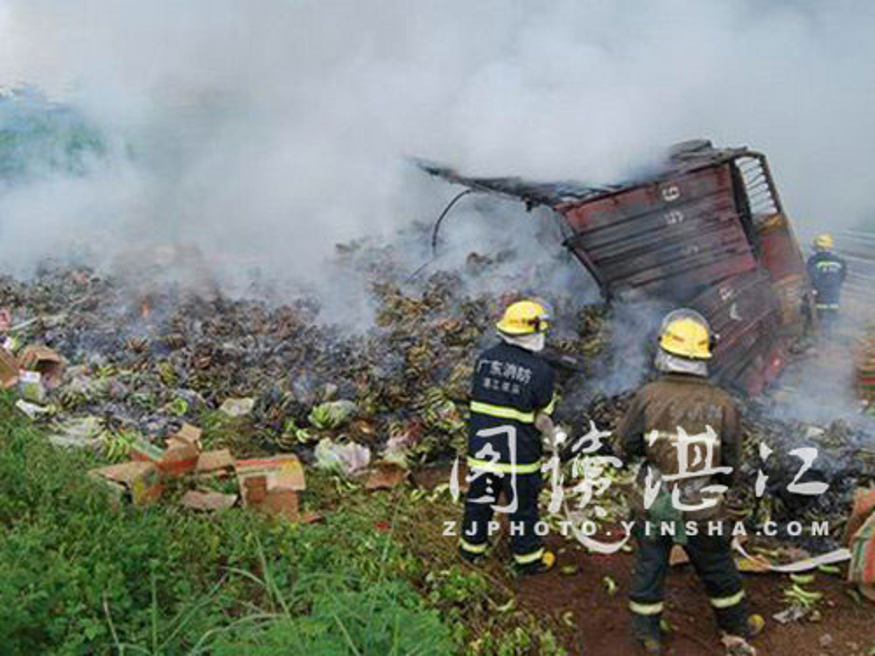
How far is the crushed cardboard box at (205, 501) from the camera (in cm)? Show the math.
Endpoints: (180, 500), (235, 503)
True size ≈ 33.5 cm
Apparent size = √((235 - 180)² + (503 - 500)²) = 55 px
Focal length ≈ 850 px
Distance = focal length × true size / apparent size = 850 × 33.5 / 55 = 517.7 cm
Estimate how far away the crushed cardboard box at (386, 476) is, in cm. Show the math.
Endpoints: (366, 477), (408, 473)
True size ≈ 30.0 cm
Apparent size = √((408 - 366)² + (477 - 473)²) = 42 px
Distance = focal length × true size / apparent size = 850 × 30.0 / 42 = 607.1 cm
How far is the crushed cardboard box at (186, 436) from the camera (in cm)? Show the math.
Endpoints: (165, 442), (201, 442)
True size ≈ 24.7 cm
Apparent size = 201 - 165 = 36 px
Distance = focal length × true size / apparent size = 850 × 24.7 / 36 = 583.2 cm
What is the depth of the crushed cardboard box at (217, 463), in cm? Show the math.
Endpoints: (196, 463), (234, 459)
True size ≈ 25.5 cm
Apparent size = √((234 - 196)² + (463 - 459)²) = 38 px
Distance = focal length × true size / apparent size = 850 × 25.5 / 38 = 570.4 cm
